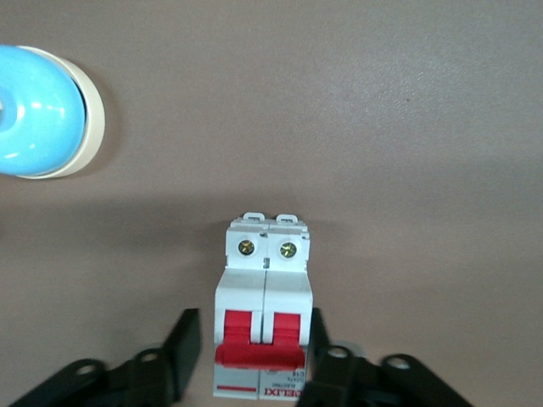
| circuit breaker (x, y) | x=264, y=289 |
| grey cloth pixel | Not found. |
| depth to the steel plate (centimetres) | Not found. |
